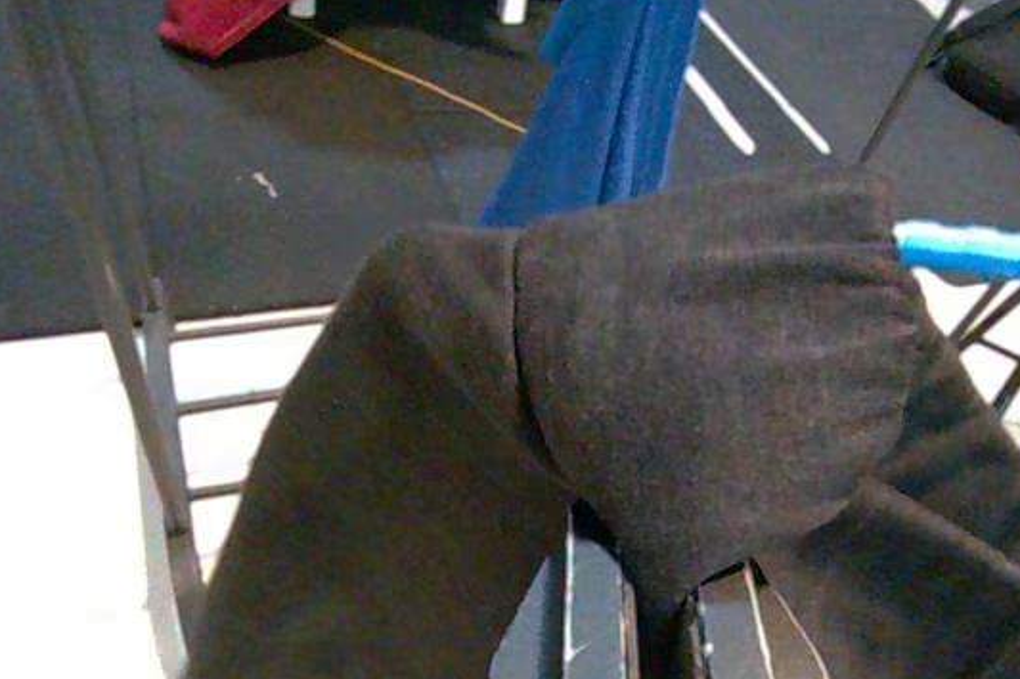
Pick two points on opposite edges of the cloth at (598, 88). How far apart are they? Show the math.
Real size ≈ 9.1 cm
Endpoints: (556, 73), (677, 116)
Apparent size = √((677 − 556)² + (116 − 73)²) = 128 px
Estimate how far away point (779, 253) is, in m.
0.091
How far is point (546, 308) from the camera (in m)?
0.095
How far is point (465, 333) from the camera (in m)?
0.104
